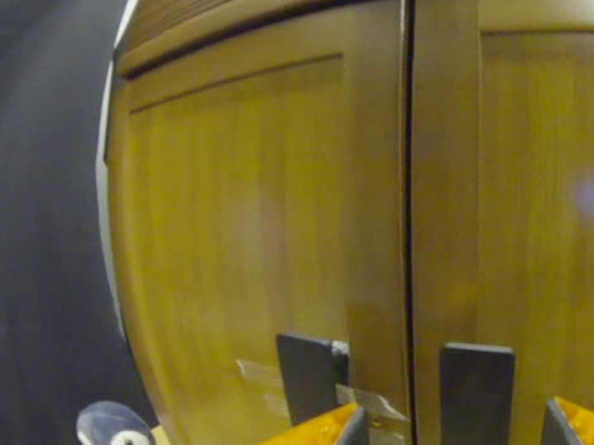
In this picture, how far from the camera is point 516,100? A rough figure will do. Don't use digits.
Answer:
one hundred forty-five millimetres
In this picture, how far from the camera is point 331,68? A rough figure will do. Don't use digits.
Answer:
two hundred millimetres
In this picture, how far from the camera is point 400,377? A rough figure will do. Don't use digits.
Answer:
one hundred ninety-three millimetres
